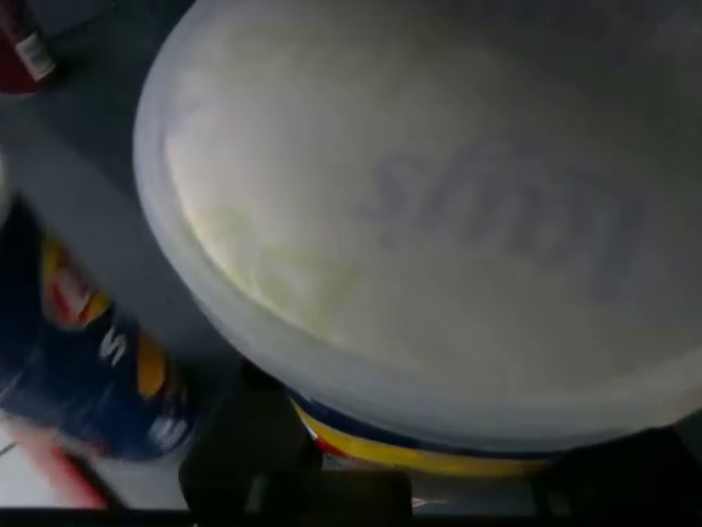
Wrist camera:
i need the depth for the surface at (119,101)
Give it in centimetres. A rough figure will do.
roughly 46 cm
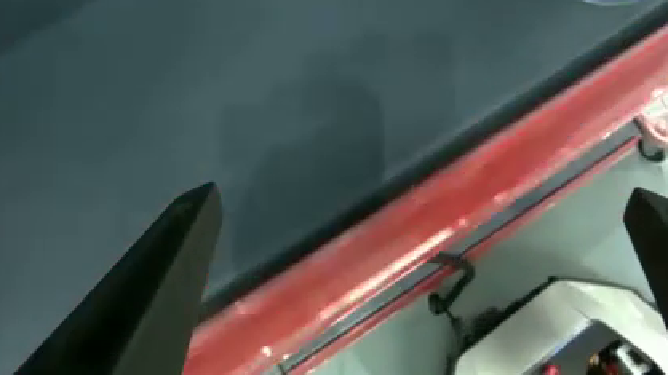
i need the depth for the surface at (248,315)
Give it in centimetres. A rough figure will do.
roughly 21 cm
